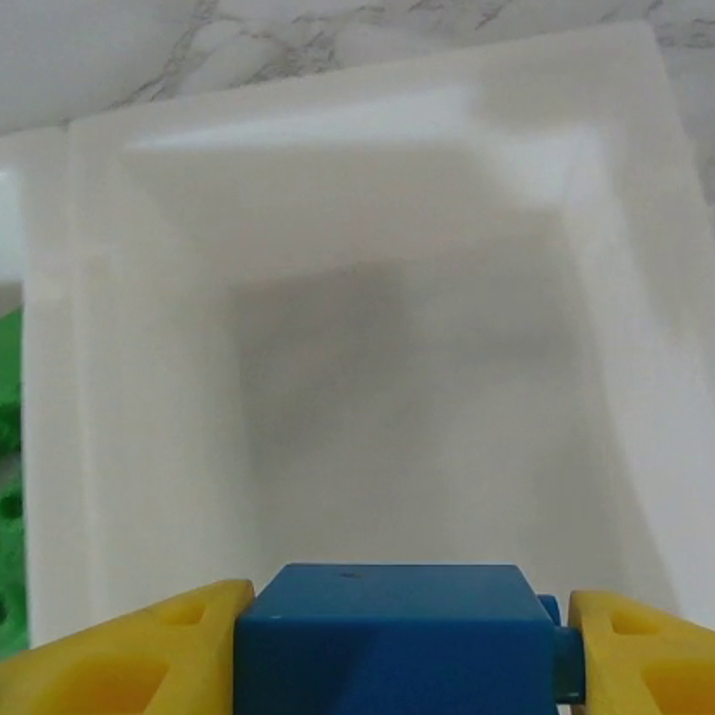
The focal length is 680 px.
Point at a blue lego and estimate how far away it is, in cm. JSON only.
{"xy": [373, 669], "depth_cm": 7.9}
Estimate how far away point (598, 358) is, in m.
0.196
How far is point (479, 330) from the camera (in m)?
0.201
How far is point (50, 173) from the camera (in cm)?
13.4
